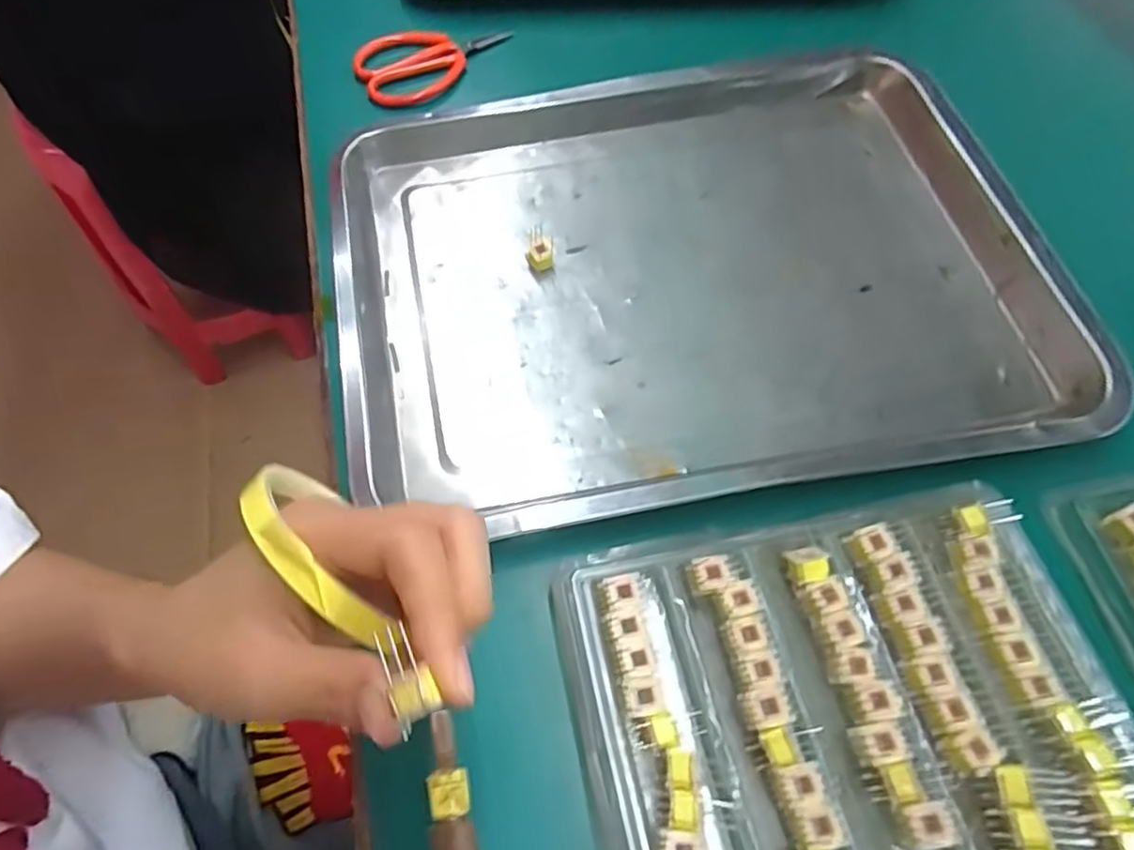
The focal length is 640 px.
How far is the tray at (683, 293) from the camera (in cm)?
35.8
